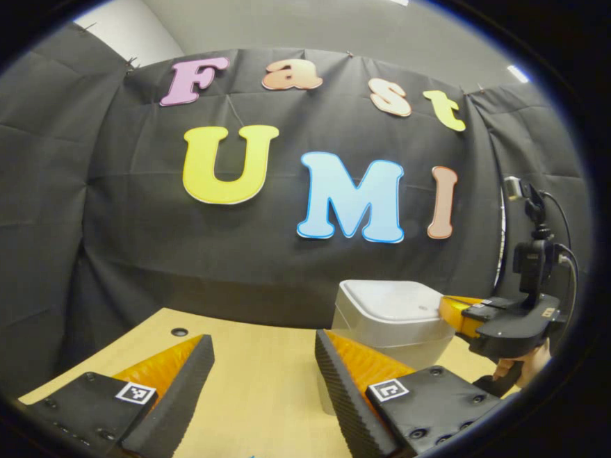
Operator: Distance of the point at (197, 173) from the lens, in centimetres? Tell me briefly.
Robot: It's about 70.6 cm away.
Operator: I'd like the distance from the camera to the point at (344, 184). Report lengths in centimetres. Tell me briefly.
Robot: Around 74.4 cm.
Operator: how far away is the point at (386, 330) from the camera in this shot
Report lengths in centimetres. Tell me briefly.
Robot: It's roughly 27.3 cm from the lens.
Operator: distance from camera to the point at (223, 279), in centimetres? Tell me briefly.
Robot: Around 72.7 cm.
Operator: distance from the point at (223, 279) to the point at (108, 169), in centimetres? Tell me briefly.
Robot: That's roughly 75.4 cm.
Operator: Need depth of the point at (108, 169) from the camera. Report lengths in centimetres. Tell me briefly.
Robot: Approximately 65.2 cm.
Operator: Tell me the distance from the viewpoint to the point at (329, 285). Report lengths in centimetres. Tell me briefly.
Robot: Depth: 77.0 cm.
